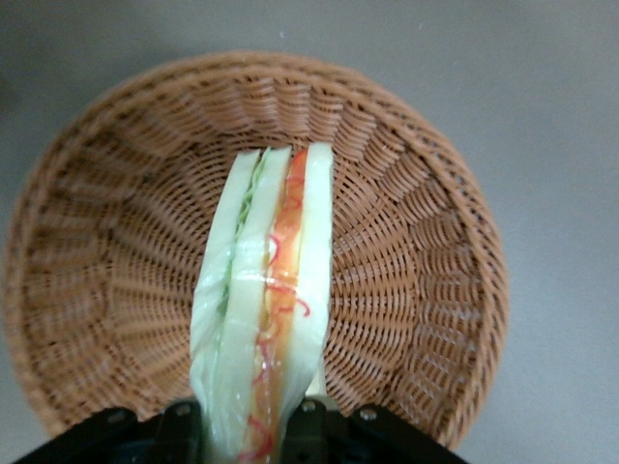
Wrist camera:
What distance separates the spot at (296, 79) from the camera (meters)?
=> The depth is 0.202 meters.
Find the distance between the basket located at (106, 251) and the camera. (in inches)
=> I'd say 9.9 inches.
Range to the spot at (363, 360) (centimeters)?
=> That's 26.3 centimeters.
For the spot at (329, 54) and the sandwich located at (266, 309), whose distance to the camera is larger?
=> It's the spot at (329, 54).
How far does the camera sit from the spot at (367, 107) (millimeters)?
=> The camera is 204 millimeters from the spot at (367, 107).
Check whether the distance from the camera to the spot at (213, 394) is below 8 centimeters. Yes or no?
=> no
